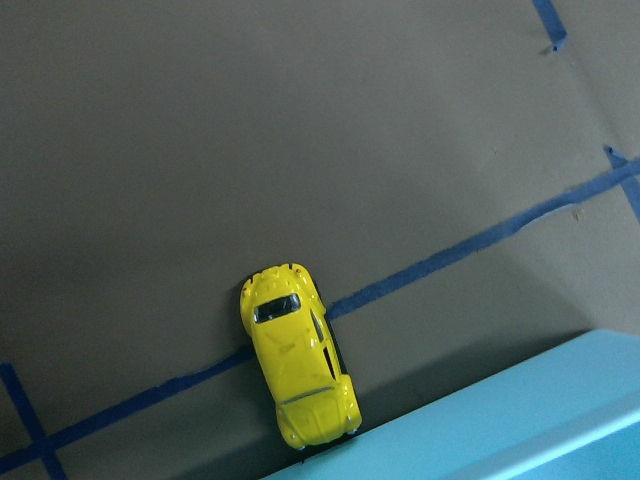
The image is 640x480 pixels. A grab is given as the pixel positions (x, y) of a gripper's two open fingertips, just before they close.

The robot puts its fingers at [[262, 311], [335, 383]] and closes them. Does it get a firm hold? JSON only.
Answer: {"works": false, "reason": "too_narrow"}

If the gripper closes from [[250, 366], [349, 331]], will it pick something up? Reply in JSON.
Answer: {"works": true}

